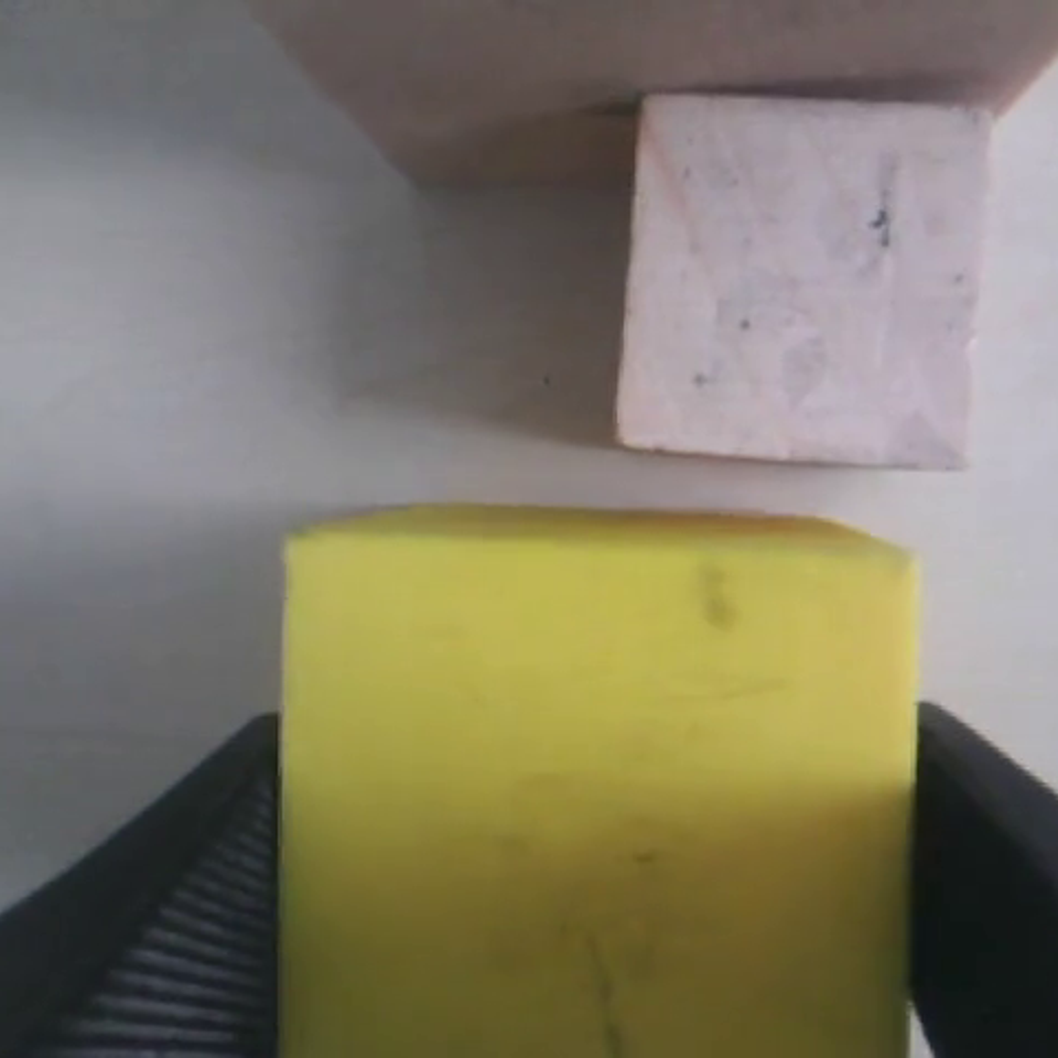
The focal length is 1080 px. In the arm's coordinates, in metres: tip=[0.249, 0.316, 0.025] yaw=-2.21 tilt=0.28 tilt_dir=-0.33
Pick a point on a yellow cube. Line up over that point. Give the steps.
Yellow cube: at (600, 750)
Going straight down, the gripper lands at: (598, 792)
Error right in the picture ≈ 0.001 m
Error up in the picture ≈ 0.012 m
Picture right, in the arm's axes = (cos(yaw), sin(yaw)) = (cos(-2.21), sin(-2.21)) = (-0.597, -0.803)
Picture up, in the arm's axes = (-sin(yaw), cos(yaw)) = (0.803, -0.597)
Move = error right · picture right + error up · picture up = 0.001 · (-0.597, -0.803) + 0.012 · (0.803, -0.597) = (0.009, -0.008) m
Goal = tip + move = (0.249, 0.316) + (0.009, -0.008) = (0.258, 0.308) m
Distance to move = √(0.009² + (-0.008)²) = 0.012 m
Lined up to begin with (within 0.02 m)? 0.012 < 0.02, so yes
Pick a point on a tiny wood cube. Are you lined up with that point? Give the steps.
Tiny wood cube: at (805, 270)
Going straight down, the gripper lands at: (598, 792)
Error right in the picture ≈ 0.021 m
Error up in the picture ≈ 0.058 m
Picture right, in the arm's axes = (cos(yaw), sin(yaw)) = (cos(-2.21), sin(-2.21)) = (-0.597, -0.803)
Picture up, in the arm's axes = (-sin(yaw), cos(yaw)) = (0.803, -0.597)
Move = error right · picture right + error up · picture up = 0.021 · (-0.597, -0.803) + 0.058 · (0.803, -0.597) = (0.034, -0.051) m
Goal = tip + move = (0.249, 0.316) + (0.034, -0.051) = (0.283, 0.265) m
Distance to move = √(0.034² + (-0.051)²) = 0.061 m
Lined up (within 0.02 m)? 0.061 ≥ 0.02, so no
